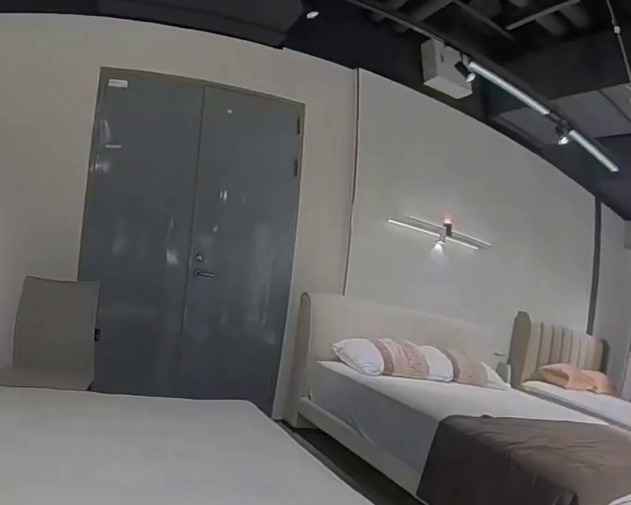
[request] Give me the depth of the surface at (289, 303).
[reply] About 3.21 metres.
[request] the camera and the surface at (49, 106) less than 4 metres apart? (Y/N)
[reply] Y.
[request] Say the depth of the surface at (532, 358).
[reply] About 4.21 metres.
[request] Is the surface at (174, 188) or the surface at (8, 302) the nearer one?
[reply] The surface at (8, 302).
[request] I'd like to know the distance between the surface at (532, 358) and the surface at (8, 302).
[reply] About 4.56 metres.
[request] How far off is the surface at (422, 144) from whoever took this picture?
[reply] About 3.85 metres.
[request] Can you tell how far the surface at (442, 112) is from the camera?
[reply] About 4.01 metres.
